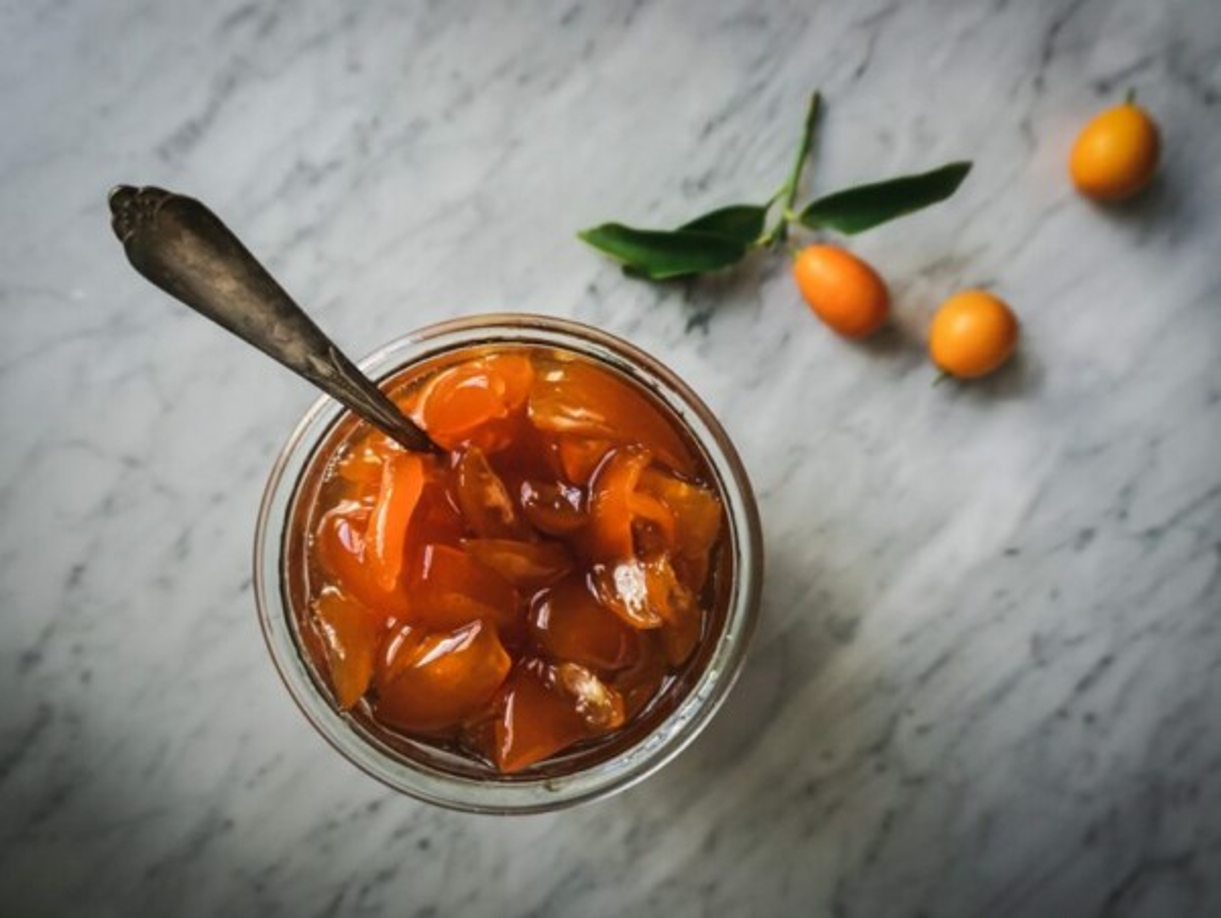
- Please work out how wide the glass jar at (564, 770) is. I need it in inches. A rough figure will do. Return JSON.
- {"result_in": 4}
- Tell me which of the antique silver spoon at (245, 300) and the leafy sprig at (753, 226) sits nearer to the lens. Return JSON.
- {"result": "antique silver spoon"}
- Camera distance of the green leaf at (884, 200)? I need it in inches. A rough figure will do. Return JSON.
- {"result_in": 18}
- Can you tell me whether the green leaf at (884, 200) or the leafy sprig at (753, 226) is the bigger object? Return JSON.
- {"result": "leafy sprig"}
- Next, the distance between the glass jar at (564, 770) and the antique silver spoon at (245, 300). I need it in inches. A rough figure will do. Return JSON.
- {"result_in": 5}
